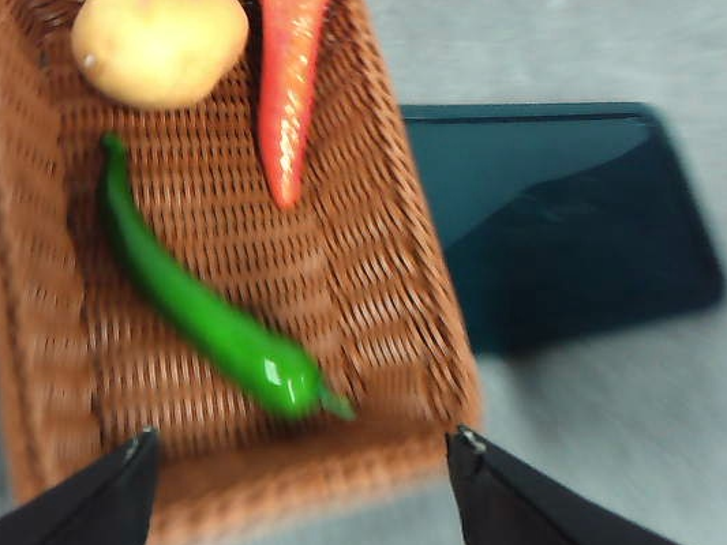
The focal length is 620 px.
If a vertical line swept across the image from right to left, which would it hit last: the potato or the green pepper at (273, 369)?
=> the potato
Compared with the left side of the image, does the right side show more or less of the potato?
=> less
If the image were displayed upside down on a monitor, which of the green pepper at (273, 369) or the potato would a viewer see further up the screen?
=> the green pepper
